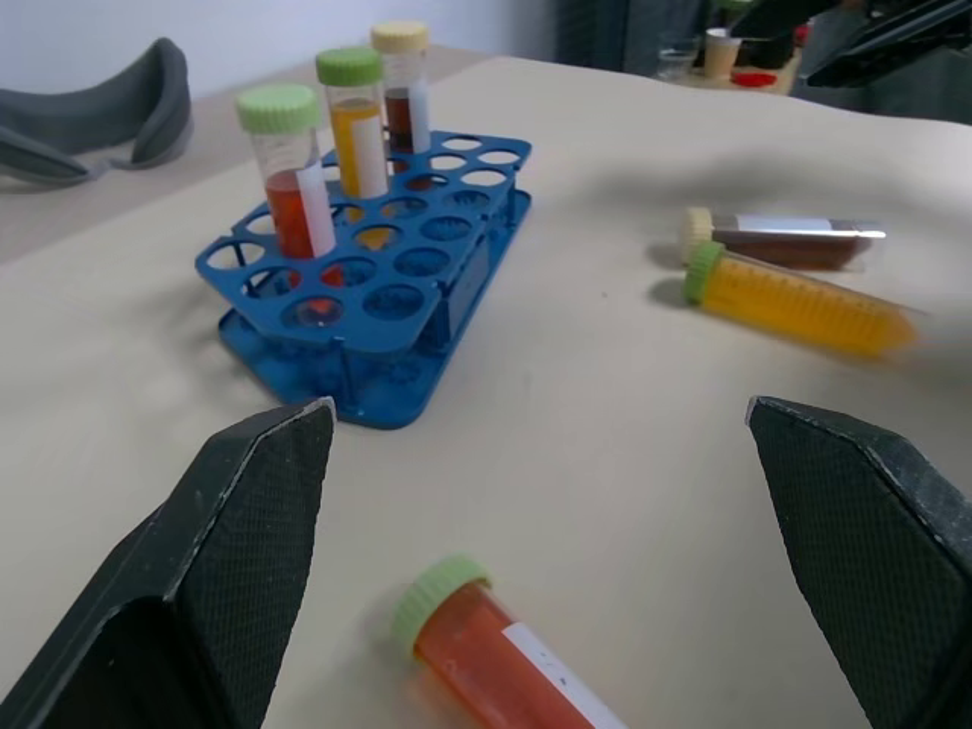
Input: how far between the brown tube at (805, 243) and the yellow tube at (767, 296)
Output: 2.7 in
